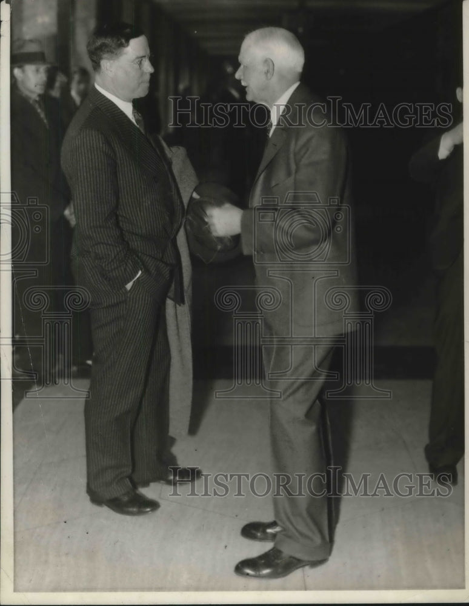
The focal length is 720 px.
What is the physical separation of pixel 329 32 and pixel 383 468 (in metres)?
1.62

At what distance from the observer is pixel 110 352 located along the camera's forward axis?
2.58m

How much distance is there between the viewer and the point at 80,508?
8.77 feet

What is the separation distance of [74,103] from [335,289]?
1144mm

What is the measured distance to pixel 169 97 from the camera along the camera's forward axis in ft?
8.45

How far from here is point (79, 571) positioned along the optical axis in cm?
266

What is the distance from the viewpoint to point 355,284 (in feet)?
8.32

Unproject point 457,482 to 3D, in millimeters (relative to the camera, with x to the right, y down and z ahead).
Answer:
(851, 684, 2738)

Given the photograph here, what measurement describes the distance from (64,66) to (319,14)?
0.94 meters

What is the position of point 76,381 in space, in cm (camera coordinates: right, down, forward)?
(-59, 29, 266)

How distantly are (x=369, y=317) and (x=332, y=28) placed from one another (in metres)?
1.06

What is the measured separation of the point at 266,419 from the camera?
2703 millimetres

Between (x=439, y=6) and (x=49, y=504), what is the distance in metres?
2.35

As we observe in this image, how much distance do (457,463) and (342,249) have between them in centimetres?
98

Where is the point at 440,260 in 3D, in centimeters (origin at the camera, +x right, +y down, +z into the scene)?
(78, -16, 272)

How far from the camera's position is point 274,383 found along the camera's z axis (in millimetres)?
2447

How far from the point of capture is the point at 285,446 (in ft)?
8.05

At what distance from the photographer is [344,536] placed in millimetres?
2619
